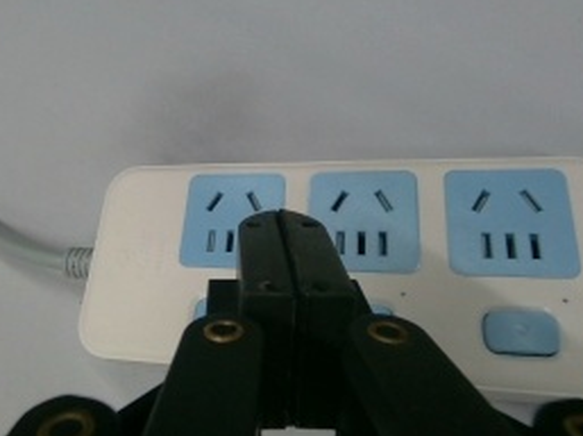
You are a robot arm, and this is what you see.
Measure the width of the blue push button @ <522, 332> from the image.
12 millimetres

The power strip @ <486, 244> — depth?
(A) 143 millimetres
(B) 292 millimetres
(C) 70 millimetres
(A) 143 millimetres

Depth of the blue push button @ <522, 332> from the viewer?
(A) 131 millimetres
(B) 41 millimetres
(C) 73 millimetres
(D) 235 millimetres
(A) 131 millimetres

Calculate the distance from the blue push button @ <522, 332> to the power strip @ <486, 244>.
(A) 26 millimetres
(B) 96 millimetres
(C) 183 millimetres
(D) 50 millimetres
(A) 26 millimetres

